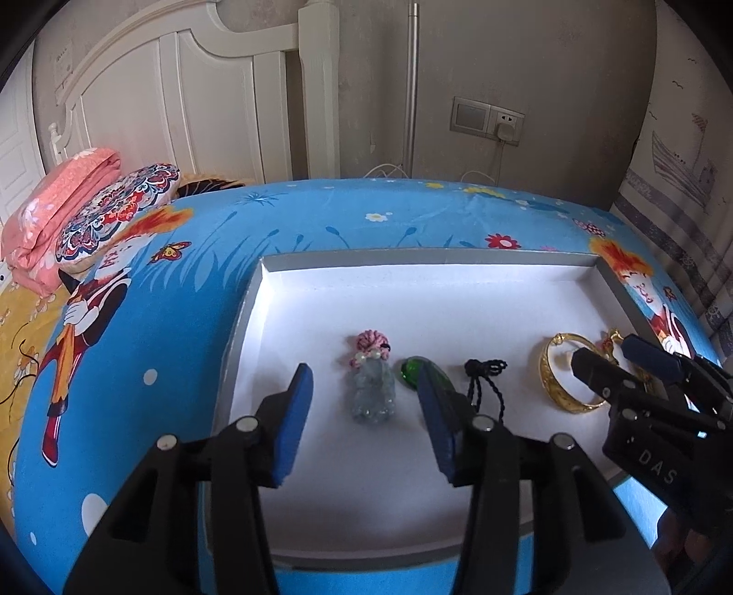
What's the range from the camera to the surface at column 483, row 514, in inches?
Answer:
1.7 inches
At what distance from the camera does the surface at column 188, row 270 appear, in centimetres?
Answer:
21.6 centimetres
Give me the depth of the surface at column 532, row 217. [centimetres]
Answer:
29.6 centimetres
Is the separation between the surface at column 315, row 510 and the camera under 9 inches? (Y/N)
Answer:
Y
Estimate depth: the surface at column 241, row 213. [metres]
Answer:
0.271 metres
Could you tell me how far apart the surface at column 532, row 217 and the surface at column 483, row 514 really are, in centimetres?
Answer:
34.6 centimetres
